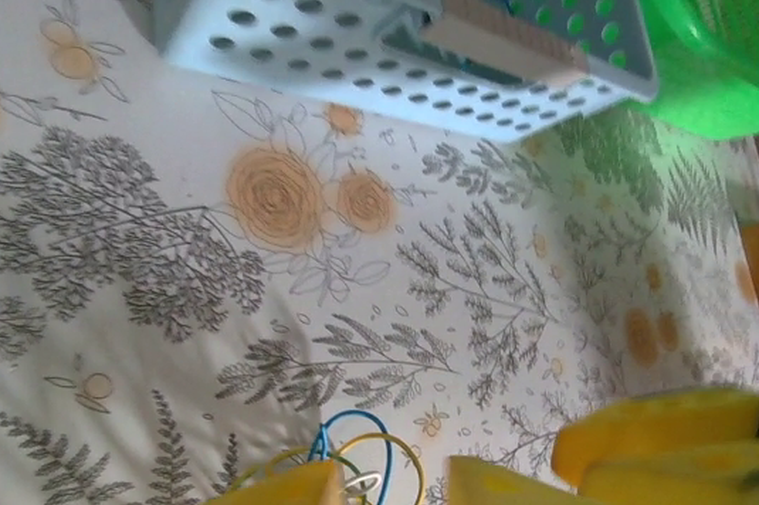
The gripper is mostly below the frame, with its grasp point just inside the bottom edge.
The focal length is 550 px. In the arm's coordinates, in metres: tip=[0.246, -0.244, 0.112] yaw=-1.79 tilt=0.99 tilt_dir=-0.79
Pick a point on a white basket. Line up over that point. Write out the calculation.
White basket: pixel (311, 20)
Spot straight below the gripper: (187, 482)
Error right in the picture ≈ 0.005 m
Error up in the picture ≈ 0.136 m
Picture right, in the arm's axes = (cos(yaw), sin(yaw)) = (cos(-1.79), sin(-1.79)) = (-0.217, -0.976)
Picture up, in the arm's axes = (-sin(yaw), cos(yaw)) = (0.976, -0.217)
Move = error right * picture right + error up * picture up = 0.005 * (-0.217, -0.976) + 0.136 * (0.976, -0.217) = (0.132, -0.034) m
Target = tip + move = (0.246, -0.244) + (0.132, -0.034) = (0.378, -0.278) m
Length of the move = sqrt(0.132^2 + (-0.034)^2) = 0.136 m
Lined up already (within 0.02 m)? 0.136 >= 0.02, so no
